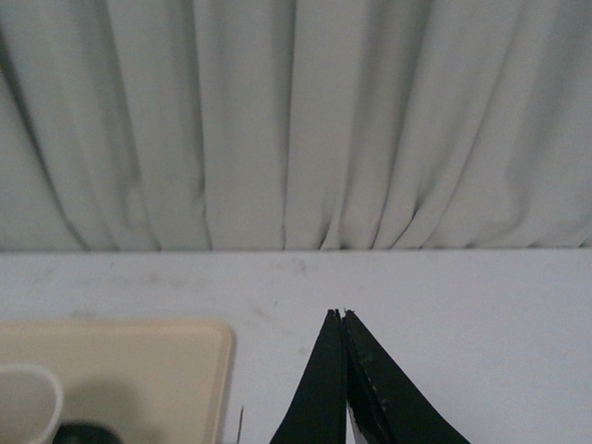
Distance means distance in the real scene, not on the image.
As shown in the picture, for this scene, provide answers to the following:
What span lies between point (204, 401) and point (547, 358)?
341 mm

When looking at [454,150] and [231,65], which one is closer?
[231,65]

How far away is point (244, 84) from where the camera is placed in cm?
40.4

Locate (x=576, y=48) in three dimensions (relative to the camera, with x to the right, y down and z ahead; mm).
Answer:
(276, -171, 395)

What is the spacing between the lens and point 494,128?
437 millimetres

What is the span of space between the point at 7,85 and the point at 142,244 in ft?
0.779

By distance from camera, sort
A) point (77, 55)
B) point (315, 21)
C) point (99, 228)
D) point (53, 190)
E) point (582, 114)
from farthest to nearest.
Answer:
point (99, 228), point (53, 190), point (582, 114), point (77, 55), point (315, 21)

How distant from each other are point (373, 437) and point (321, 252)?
48.8 centimetres

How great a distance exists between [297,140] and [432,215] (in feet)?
0.658

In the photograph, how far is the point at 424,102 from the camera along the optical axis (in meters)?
0.407

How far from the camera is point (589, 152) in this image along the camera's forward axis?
1.484ft

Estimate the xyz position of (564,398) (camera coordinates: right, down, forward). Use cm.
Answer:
(24.6, 16.2, 36.2)

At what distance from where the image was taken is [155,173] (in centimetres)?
46.4

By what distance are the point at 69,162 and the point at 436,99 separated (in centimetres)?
41.7

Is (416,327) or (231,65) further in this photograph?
(416,327)

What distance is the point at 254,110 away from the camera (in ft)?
1.379

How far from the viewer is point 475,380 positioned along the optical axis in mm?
380

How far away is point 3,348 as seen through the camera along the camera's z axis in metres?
0.413

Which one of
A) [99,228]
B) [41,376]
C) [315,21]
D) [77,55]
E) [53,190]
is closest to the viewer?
[41,376]

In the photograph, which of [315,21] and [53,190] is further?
[53,190]

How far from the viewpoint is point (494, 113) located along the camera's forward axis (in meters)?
0.427

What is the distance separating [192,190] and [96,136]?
0.120 meters

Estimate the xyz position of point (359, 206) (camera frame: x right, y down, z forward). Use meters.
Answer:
(0.079, -0.019, 0.499)
